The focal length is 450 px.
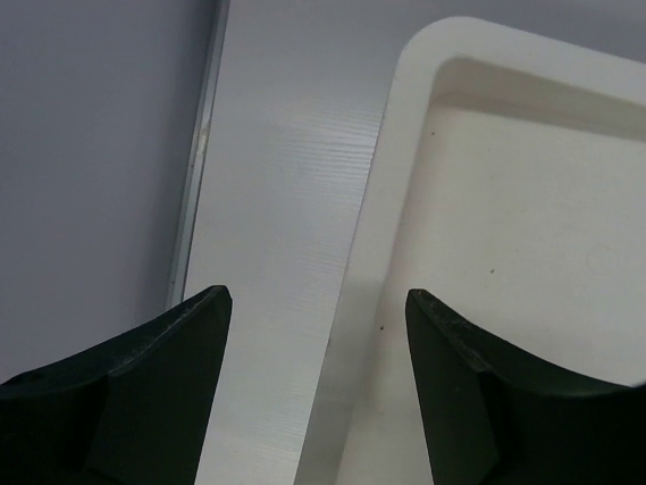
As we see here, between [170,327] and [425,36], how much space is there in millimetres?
128

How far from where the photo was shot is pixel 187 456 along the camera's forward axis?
0.109 m

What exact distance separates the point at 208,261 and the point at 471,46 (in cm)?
35.2

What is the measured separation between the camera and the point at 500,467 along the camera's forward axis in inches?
2.73

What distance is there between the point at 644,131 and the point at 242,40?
382 millimetres

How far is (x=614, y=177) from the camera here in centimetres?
18.1

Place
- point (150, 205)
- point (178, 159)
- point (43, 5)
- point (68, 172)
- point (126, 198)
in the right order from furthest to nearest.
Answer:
point (178, 159)
point (150, 205)
point (126, 198)
point (68, 172)
point (43, 5)

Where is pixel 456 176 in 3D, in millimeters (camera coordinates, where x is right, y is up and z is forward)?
(57, 28, 188)

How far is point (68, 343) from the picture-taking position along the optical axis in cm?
34.8

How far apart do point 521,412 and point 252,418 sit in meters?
0.422

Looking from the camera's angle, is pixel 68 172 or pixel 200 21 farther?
pixel 200 21

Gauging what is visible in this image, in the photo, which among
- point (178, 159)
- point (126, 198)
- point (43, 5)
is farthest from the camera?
point (178, 159)

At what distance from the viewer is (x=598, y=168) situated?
181 millimetres

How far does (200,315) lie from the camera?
0.119 meters

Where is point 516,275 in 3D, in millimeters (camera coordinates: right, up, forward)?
(82, -14, 185)

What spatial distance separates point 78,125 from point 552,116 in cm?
30.6

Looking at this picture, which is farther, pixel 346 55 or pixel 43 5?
pixel 346 55

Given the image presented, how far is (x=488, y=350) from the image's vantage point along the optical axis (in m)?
0.090

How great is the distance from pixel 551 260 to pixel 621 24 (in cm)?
35.6

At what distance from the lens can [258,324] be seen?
444 millimetres

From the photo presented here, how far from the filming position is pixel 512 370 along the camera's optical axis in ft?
0.257

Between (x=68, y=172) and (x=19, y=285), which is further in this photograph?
(x=68, y=172)

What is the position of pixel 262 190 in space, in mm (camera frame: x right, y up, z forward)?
(-60, 52, 446)
